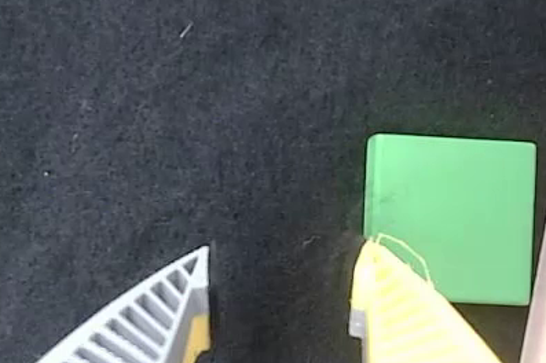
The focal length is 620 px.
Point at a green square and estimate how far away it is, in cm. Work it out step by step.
Pixel: (451, 213)
Edges: (364, 215), (534, 223)
Apparent size = √((534 − 364)² + (223 − 215)²) = 170 px
True size ≈ 3.5 cm
Depth = focal length × true size / apparent size = 620 × 3.5 / 170 = 12.8 cm
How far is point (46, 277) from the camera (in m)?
0.136
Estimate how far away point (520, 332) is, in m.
0.138
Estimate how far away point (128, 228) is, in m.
0.137
